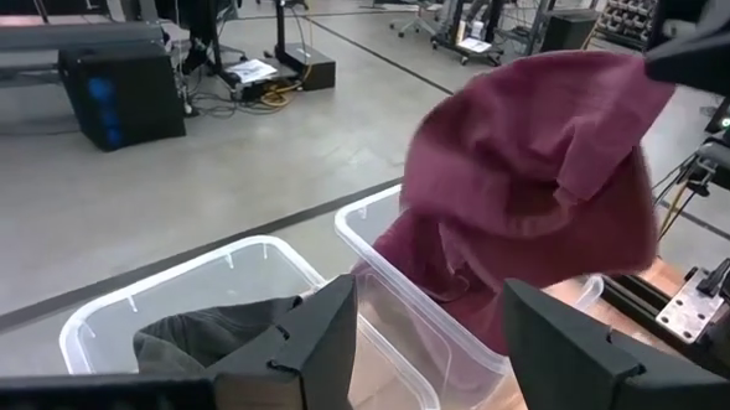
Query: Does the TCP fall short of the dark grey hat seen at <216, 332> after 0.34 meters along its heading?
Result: No
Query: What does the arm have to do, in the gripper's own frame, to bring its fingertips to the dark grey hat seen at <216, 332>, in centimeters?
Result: Shift 18.0 centimeters to the left, 16.7 centimeters down and 21.9 centimeters forward.
